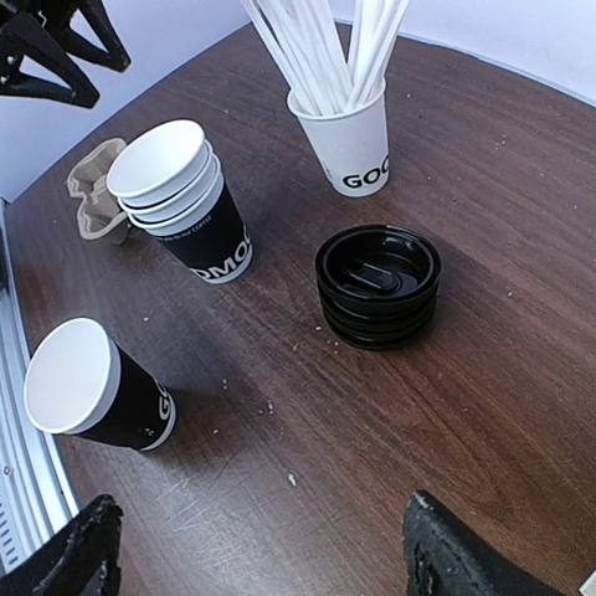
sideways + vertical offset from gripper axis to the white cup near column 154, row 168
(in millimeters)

Shift 80 mm left and 53 mm up.

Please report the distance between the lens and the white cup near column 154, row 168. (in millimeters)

It's roughly 307 mm from the lens.

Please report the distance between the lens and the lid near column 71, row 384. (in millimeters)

It's roughly 268 mm from the lens.

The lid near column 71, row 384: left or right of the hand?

Left!

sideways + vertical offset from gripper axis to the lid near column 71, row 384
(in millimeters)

You'd move 130 mm left and 77 mm down.

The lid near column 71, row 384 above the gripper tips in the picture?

Yes.

